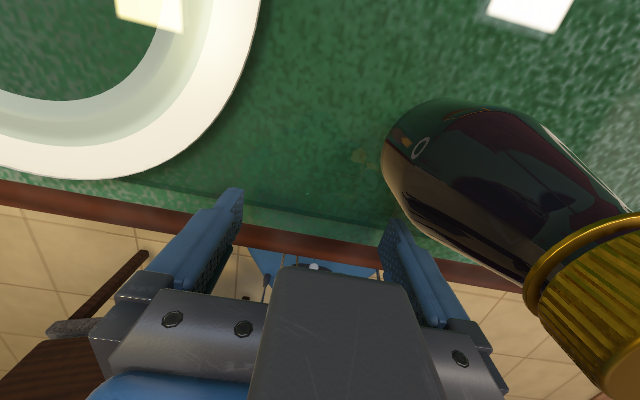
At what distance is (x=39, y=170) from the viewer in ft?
0.49

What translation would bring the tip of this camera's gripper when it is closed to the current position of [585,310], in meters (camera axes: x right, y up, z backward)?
(0.057, -0.008, 0.110)

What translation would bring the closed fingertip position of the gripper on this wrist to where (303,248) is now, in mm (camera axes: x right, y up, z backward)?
(-11, -27, -40)

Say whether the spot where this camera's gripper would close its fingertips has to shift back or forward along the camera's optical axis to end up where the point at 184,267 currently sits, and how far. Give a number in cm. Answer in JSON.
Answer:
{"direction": "back", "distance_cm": 7.2}

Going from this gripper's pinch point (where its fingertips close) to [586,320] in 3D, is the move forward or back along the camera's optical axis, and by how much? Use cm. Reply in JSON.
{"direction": "back", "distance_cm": 11.0}

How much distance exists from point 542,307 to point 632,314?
17mm

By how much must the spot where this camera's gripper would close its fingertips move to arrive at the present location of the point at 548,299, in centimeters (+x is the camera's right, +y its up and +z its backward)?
(5.7, -0.9, 10.2)

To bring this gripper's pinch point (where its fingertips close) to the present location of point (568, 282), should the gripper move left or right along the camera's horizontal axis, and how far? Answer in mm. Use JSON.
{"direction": "right", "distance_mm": 58}

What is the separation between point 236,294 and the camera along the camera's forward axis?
4.433 ft

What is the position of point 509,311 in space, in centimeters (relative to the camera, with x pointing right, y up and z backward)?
(113.4, -66.7, -140.7)

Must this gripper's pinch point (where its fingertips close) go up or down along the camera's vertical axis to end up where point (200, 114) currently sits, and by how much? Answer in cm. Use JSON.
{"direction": "up", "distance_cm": 6.3}

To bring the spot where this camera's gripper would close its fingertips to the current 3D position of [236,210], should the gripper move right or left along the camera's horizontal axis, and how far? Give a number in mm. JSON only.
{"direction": "left", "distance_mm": 44}

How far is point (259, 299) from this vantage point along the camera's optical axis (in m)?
1.37

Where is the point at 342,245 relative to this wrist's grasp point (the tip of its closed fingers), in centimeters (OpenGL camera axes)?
(2.2, -2.4, -3.9)

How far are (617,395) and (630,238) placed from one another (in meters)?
0.03

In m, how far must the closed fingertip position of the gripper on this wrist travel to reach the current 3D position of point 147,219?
0.14

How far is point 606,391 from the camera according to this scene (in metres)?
0.05

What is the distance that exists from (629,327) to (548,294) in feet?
0.05

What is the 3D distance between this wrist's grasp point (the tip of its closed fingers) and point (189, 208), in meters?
0.09

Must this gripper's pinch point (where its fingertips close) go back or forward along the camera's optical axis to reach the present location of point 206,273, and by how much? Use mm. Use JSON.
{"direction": "back", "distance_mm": 54}
